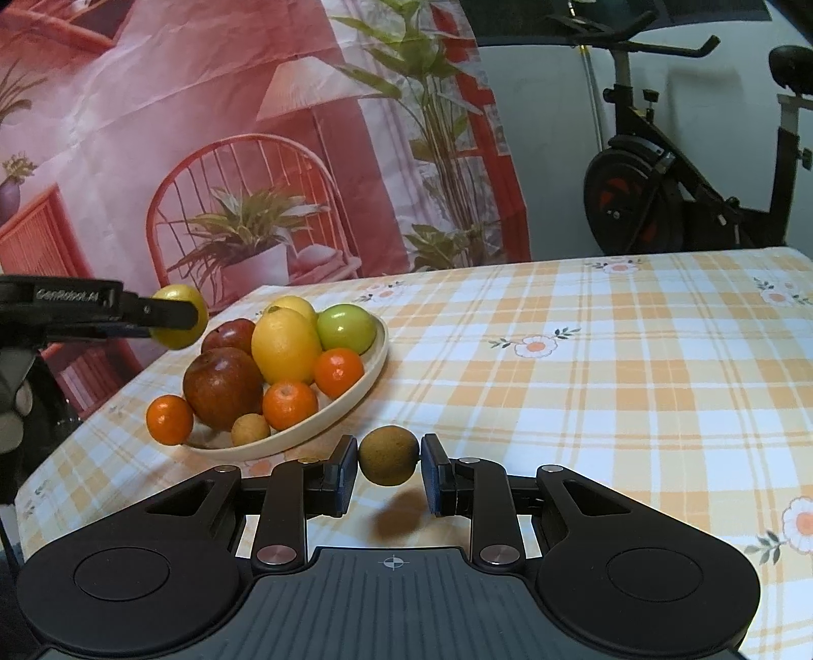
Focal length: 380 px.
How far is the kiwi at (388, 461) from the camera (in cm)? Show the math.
Actual size: about 2.4 cm
Edge pixels: (388, 425), (388, 486)
Apparent size = 486 - 425 = 61 px
Distance from the camera = focal length * actual size / apparent size = 380 * 2.4 / 61 = 15.0 cm
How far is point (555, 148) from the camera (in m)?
1.227
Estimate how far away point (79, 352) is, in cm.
59.0
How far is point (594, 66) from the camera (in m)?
1.050
